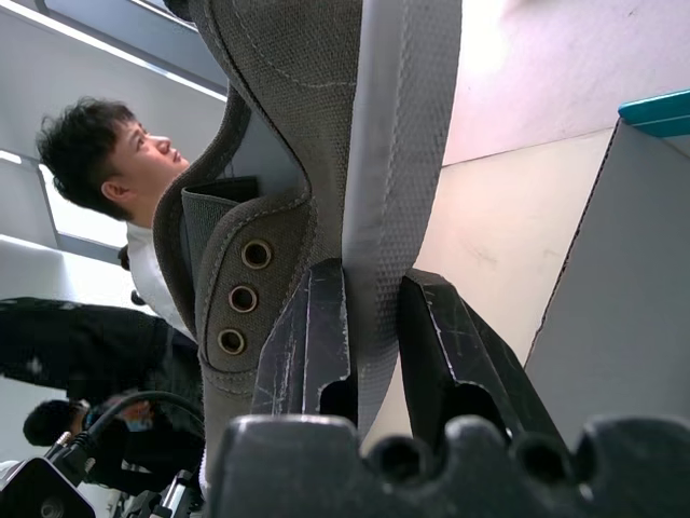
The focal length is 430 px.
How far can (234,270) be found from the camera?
0.383ft

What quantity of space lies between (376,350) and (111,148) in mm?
852

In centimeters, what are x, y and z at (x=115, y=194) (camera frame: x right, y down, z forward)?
(-42.9, -12.1, 81.3)

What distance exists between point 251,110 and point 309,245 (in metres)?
0.039

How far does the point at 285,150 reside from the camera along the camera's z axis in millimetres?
107

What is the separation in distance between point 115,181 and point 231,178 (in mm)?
796

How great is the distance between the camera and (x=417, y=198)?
3.23 inches

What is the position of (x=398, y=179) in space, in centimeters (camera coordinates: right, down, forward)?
(1.1, -1.4, 7.8)

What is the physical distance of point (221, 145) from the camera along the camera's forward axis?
0.403ft

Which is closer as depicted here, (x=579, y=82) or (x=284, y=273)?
(x=284, y=273)

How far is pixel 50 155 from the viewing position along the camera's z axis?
0.778 metres

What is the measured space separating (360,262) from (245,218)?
0.141ft

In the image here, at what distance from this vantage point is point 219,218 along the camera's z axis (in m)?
0.118

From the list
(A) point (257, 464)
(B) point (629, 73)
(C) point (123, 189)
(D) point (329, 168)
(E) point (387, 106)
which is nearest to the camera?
(A) point (257, 464)

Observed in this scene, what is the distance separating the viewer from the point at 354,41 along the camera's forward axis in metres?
0.090

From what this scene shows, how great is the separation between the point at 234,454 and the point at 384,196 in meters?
0.050

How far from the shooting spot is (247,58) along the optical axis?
0.346 ft

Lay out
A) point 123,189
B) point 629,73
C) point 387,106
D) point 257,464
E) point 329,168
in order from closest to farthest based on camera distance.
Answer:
1. point 257,464
2. point 387,106
3. point 329,168
4. point 629,73
5. point 123,189

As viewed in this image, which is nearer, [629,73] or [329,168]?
[329,168]

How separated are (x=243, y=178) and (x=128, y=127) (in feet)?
2.652

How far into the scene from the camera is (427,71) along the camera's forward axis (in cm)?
7.6

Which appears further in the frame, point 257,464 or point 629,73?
point 629,73

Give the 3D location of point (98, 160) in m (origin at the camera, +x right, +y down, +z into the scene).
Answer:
(-0.449, -0.182, 0.788)
